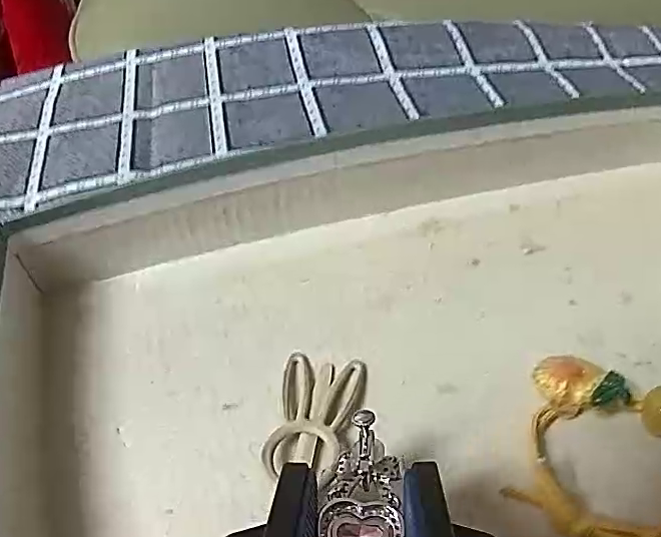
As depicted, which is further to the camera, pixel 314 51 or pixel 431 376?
pixel 314 51

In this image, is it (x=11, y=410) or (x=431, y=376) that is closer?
(x=11, y=410)

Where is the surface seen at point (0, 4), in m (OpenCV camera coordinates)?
(-0.361, -0.294, 0.564)

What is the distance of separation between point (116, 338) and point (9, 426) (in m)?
0.046

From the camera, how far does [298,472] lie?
114 mm

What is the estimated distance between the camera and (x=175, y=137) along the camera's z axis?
24.4cm

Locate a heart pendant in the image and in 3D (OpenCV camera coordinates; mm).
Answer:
(357, 535), at (5, 57, 124)

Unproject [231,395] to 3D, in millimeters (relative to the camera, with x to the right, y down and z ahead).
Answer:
(-26, 33, 161)

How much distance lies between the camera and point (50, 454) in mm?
147

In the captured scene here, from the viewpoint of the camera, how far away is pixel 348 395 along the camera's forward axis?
0.157 metres

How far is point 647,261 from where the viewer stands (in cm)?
18.7

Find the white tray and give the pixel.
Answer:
(174,340)

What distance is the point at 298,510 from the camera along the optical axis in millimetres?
100

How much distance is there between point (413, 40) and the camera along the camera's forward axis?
0.286m

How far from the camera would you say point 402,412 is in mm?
155

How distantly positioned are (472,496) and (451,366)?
3.8 centimetres

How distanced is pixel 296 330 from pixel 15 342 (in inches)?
3.15

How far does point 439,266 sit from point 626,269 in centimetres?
6.3

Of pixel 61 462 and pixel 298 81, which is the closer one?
pixel 61 462
